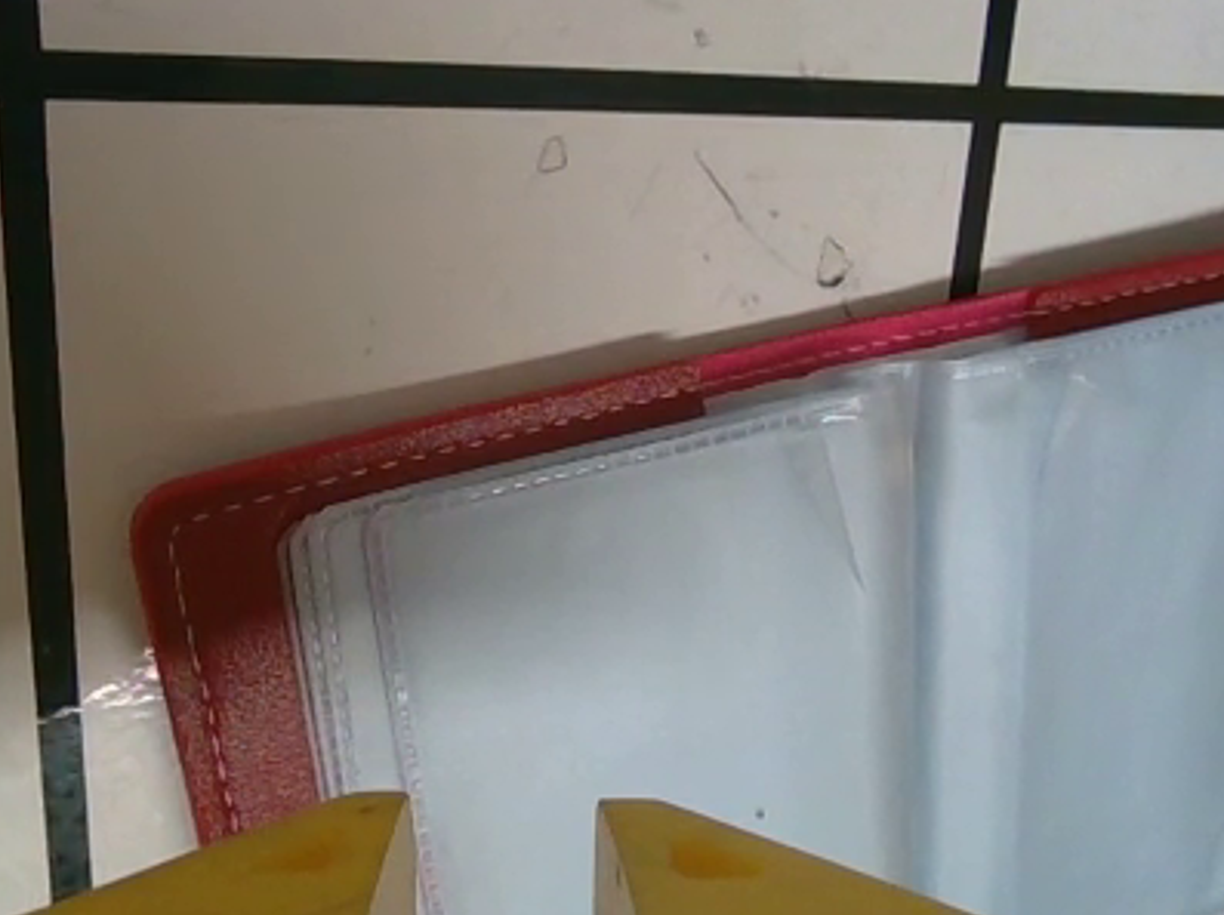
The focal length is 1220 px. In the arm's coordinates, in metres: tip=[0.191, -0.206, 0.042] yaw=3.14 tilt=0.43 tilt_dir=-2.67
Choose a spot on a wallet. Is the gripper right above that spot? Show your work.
Wallet: pixel (969, 602)
Going straight down, the gripper lands at: (376, 662)
Error right in the image ≈ 0.070 m
Error up in the image ≈ -0.003 m
Image right, in the arm's axes = (cos(yaw), sin(yaw)) = (cos(3.14), sin(3.14)) = (-1.000, 0.002)
Image up, in the arm's axes = (-sin(yaw), cos(yaw)) = (-0.002, -1.000)
Move = error right · image right + error up · image up = 0.070 · (-1.000, 0.002) + (-0.003) · (-0.002, -1.000) = (-0.070, 0.003) m
Goal = tip + move = (0.191, -0.206) + (-0.070, 0.003) = (0.121, -0.203) m
Distance to move = √((-0.070)² + 0.003²) = 0.070 m
Lined up (within 0.02 m)? 0.070 ≥ 0.02, so no
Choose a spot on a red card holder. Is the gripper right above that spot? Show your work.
Red card holder: pixel (208, 528)
Going straight down, the gripper lands at: (376, 662)
Error right in the image ≈ -0.016 m
Error up in the image ≈ 0.017 m
Image right, in the arm's axes = (cos(yaw), sin(yaw)) = (cos(3.14), sin(3.14)) = (-1.000, 0.002)
Image up, in the arm's axes = (-sin(yaw), cos(yaw)) = (-0.002, -1.000)
Move = error right · image right + error up · image up = -0.016 · (-1.000, 0.002) + 0.017 · (-0.002, -1.000) = (0.016, -0.017) m
Goal = tip + move = (0.191, -0.206) + (0.016, -0.017) = (0.207, -0.223) m
Distance to move = √(0.016² + (-0.017)²) = 0.023 m
Lined up (within 0.02 m)? 0.023 ≥ 0.02, so no
